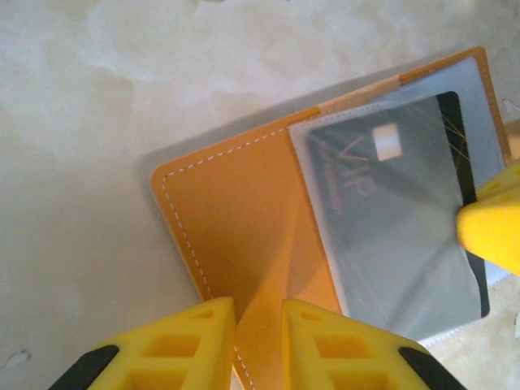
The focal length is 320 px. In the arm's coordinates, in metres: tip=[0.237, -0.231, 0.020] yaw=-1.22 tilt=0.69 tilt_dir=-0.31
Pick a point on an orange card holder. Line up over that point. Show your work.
Orange card holder: at (244, 244)
Where the gripper would land: (250, 310)
Offset right in the picture ≈ -0.003 m
Offset up in the picture ≈ 0.020 m
Picture right, in the arm's axes = (cos(yaw), sin(yaw)) = (cos(-1.22), sin(-1.22)) = (0.344, -0.939)
Picture up, in the arm's axes = (-sin(yaw), cos(yaw)) = (0.939, 0.344)
Move = offset right · picture right + offset up · picture up = -0.003 · (0.344, -0.939) + 0.020 · (0.939, 0.344) = (0.018, 0.010) m
New position = tip + move = (0.237, -0.231) + (0.018, 0.010) = (0.255, -0.221) m
Length of the move = √(0.018² + 0.010²) = 0.021 m
Lined up before the move (within 0.02 m)? 0.021 ≥ 0.02, so no
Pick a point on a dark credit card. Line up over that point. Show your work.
Dark credit card: at (390, 228)
Where the gripper would land: (250, 310)
Offset right in the picture ≈ 0.048 m
Offset up in the picture ≈ 0.025 m
Picture right, in the arm's axes = (cos(yaw), sin(yaw)) = (cos(-1.22), sin(-1.22)) = (0.344, -0.939)
Picture up, in the arm's axes = (-sin(yaw), cos(yaw)) = (0.939, 0.344)
Move = offset right · picture right + offset up · picture up = 0.048 · (0.344, -0.939) + 0.025 · (0.939, 0.344) = (0.040, -0.036) m
New position = tip + move = (0.237, -0.231) + (0.040, -0.036) = (0.277, -0.267) m
Length of the move = √(0.040² + (-0.036)²) = 0.054 m
Lined up before the move (within 0.02 m)? 0.054 ≥ 0.02, so no
